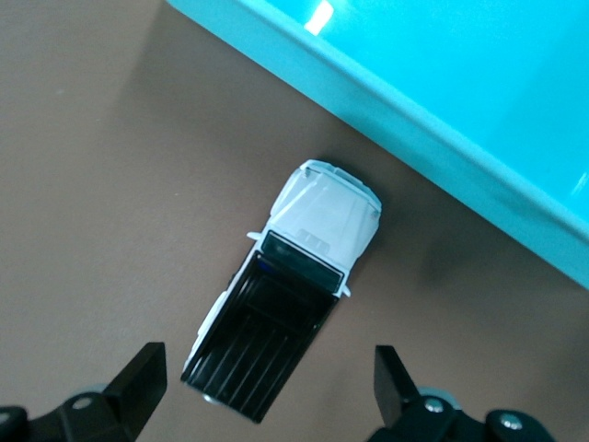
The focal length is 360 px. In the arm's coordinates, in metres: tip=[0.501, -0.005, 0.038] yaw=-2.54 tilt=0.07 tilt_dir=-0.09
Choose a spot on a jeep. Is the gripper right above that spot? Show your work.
Jeep: pixel (284, 322)
Spot straight below the gripper: (273, 352)
Gap right in the image ≈ 0.006 m
Gap up in the image ≈ 0.015 m
Image right, in the arm's axes = (cos(yaw), sin(yaw)) = (cos(-2.54), sin(-2.54)) = (-0.824, -0.566)
Image up, in the arm's axes = (-sin(yaw), cos(yaw)) = (0.566, -0.824)
Move = gap right · image right + gap up · image up = 0.006 · (-0.824, -0.566) + 0.015 · (0.566, -0.824) = (0.004, -0.016) m
Goal = tip + move = (0.501, -0.005) + (0.004, -0.016) = (0.505, -0.021) m
Distance to move = √(0.004² + (-0.016)²) = 0.016 m
Lined up (within 0.02 m)? 0.016 < 0.02, so yes
